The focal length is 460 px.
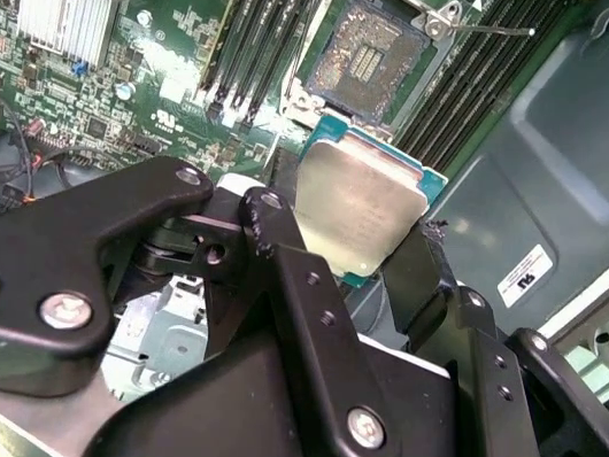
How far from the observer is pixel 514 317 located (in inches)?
7.99

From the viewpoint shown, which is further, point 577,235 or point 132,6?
point 132,6

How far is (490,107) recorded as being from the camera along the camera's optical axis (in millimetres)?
271

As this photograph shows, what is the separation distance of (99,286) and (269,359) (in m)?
0.028

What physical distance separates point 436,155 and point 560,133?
0.256 ft

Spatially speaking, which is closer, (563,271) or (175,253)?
(175,253)

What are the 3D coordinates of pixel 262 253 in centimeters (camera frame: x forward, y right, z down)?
(9.3, -0.8, 0.5)

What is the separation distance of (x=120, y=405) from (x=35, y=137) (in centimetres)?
28.4

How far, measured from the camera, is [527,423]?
79 millimetres

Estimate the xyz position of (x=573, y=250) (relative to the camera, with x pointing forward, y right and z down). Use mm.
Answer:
(187, 114, 9)

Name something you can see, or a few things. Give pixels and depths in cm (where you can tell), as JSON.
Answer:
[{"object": "thin metal lever", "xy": [493, 32]}, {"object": "cpu", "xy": [362, 201], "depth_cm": 14.3}]

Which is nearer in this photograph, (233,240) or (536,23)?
(233,240)

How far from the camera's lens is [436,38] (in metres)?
0.248

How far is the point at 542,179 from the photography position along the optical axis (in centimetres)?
22.3

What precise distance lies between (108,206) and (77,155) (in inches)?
9.97

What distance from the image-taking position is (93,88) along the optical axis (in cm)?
27.8

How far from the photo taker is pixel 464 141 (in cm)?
28.5

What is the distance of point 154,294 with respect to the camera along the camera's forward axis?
1.084ft
